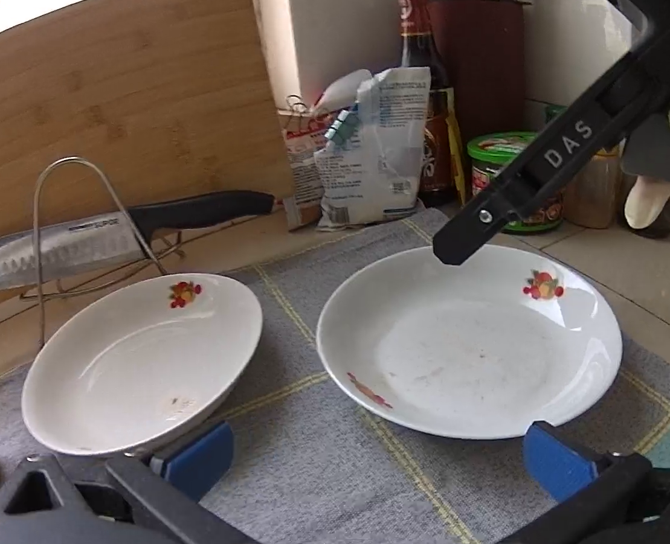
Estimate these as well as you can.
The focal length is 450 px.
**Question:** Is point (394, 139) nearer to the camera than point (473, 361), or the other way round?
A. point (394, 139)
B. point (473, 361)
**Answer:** B.

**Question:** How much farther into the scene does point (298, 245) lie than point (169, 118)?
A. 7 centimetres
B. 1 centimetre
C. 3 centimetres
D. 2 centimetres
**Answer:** A.

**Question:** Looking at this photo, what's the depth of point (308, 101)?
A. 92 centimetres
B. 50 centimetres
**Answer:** B.

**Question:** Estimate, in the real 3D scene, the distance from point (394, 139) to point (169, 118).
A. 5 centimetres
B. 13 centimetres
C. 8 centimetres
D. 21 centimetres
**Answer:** D.

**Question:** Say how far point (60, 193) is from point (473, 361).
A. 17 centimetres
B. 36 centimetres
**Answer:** B.

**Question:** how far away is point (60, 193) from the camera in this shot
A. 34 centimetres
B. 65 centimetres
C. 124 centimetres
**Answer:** A.

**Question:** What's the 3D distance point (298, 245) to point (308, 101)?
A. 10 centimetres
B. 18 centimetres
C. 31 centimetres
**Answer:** B.

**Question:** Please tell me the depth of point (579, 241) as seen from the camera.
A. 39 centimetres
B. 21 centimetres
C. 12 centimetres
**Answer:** A.

